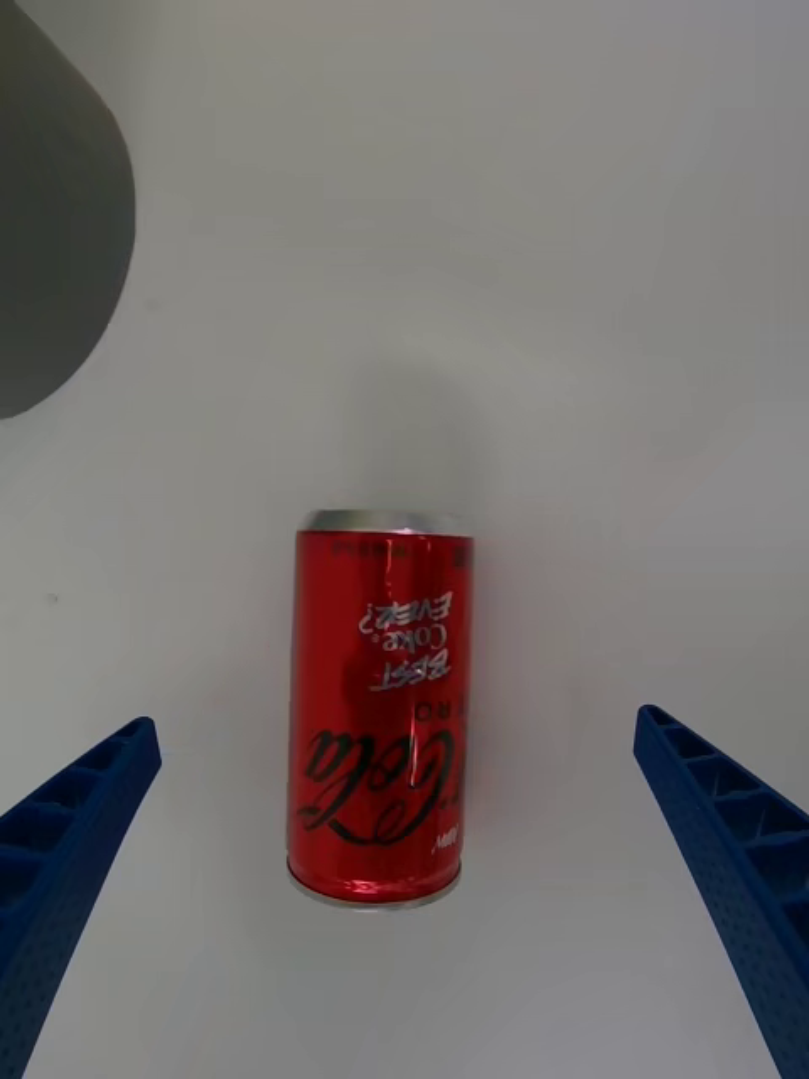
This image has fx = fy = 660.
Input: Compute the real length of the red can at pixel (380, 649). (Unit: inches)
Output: Estimated 4.0 inches.
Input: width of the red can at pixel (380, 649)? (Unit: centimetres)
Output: About 4.8 centimetres across.
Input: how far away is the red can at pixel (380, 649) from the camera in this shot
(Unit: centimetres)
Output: The red can at pixel (380, 649) sits about 17.2 centimetres away.
